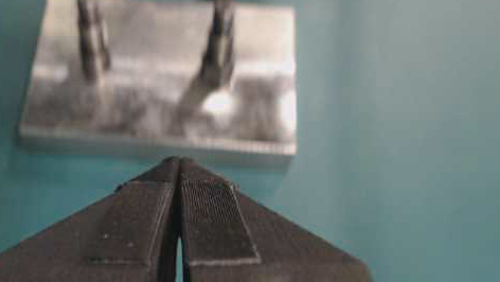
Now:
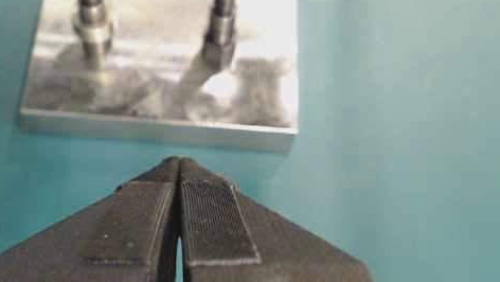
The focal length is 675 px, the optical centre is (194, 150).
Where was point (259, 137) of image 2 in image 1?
[257, 155]
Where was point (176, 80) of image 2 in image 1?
[175, 99]
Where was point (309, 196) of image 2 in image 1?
[308, 215]
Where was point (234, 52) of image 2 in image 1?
[233, 71]
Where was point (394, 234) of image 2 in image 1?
[392, 253]
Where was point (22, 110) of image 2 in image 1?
[22, 128]
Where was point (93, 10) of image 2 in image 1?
[92, 29]
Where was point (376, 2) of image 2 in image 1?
[372, 23]
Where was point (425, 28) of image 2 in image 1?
[420, 48]
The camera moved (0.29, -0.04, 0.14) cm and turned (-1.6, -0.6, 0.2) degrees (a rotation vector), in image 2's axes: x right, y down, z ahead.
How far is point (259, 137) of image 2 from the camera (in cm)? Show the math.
In image 1: (257, 155)
Lens distortion: small
Corrected for the turn = (257, 155) rotated by (1.6, 0.6, -0.2) degrees = (264, 136)
Parallax in x = 264 - 259 = 5 px, too small to triangulate
Depth ~ 32.4 cm
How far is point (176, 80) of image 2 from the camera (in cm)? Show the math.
In image 1: (175, 99)
Lens distortion: small
Corrected for the turn = (175, 99) rotated by (1.6, 0.6, -0.2) degrees = (182, 80)
Parallax in x = 182 - 176 = 6 px, too small to triangulate
Depth ~ 32.9 cm
